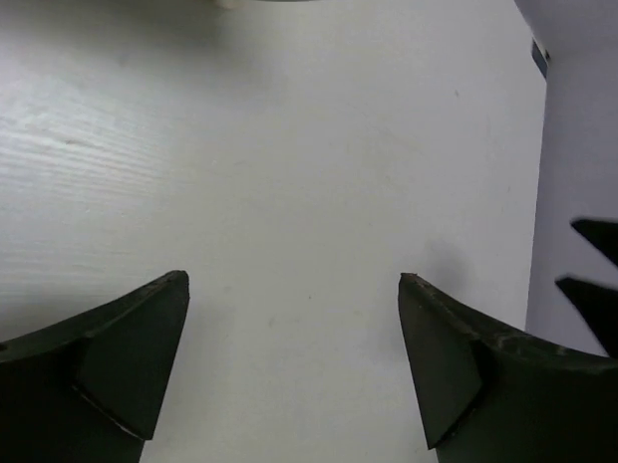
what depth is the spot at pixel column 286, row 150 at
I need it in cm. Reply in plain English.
The distance from the camera to the spot at pixel column 286, row 150 is 29.1 cm.

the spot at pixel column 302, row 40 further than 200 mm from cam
Yes.

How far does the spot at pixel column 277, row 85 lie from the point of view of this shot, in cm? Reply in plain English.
The spot at pixel column 277, row 85 lies at roughly 28.3 cm from the camera.

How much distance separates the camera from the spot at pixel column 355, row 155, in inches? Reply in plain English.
The distance between the lens and the spot at pixel column 355, row 155 is 13.8 in.

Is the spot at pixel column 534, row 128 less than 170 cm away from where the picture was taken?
Yes.

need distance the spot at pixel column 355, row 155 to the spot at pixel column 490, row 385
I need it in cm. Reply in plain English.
The spot at pixel column 355, row 155 and the spot at pixel column 490, row 385 are 29.3 cm apart.

